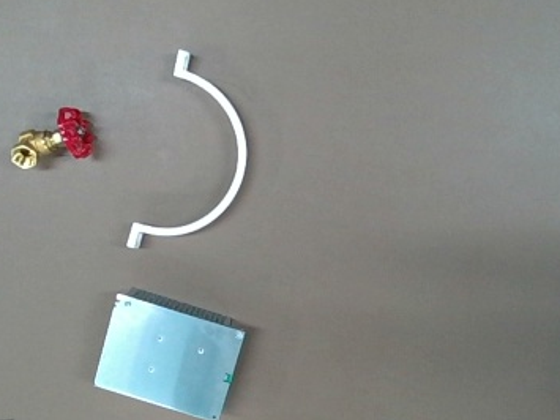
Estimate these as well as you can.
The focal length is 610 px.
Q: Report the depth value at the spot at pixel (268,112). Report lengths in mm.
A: about 607 millimeters
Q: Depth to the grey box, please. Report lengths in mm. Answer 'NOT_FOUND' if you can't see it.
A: about 590 millimeters
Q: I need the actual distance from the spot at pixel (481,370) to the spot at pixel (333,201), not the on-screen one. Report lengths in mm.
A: about 229 millimeters
